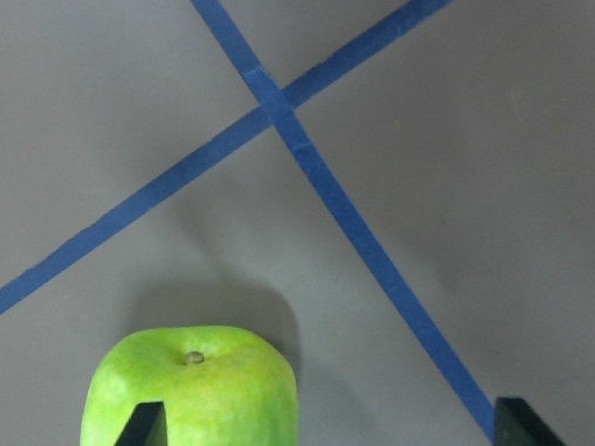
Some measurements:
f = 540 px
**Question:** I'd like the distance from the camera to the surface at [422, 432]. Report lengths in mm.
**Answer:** It's about 241 millimeters away.

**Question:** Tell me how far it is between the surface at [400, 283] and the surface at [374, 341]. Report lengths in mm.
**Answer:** Approximately 28 millimeters.

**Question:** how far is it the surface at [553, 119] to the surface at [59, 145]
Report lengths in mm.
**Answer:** 207 millimeters or so.

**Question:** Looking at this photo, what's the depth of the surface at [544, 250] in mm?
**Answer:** It's roughly 226 millimeters from the lens.

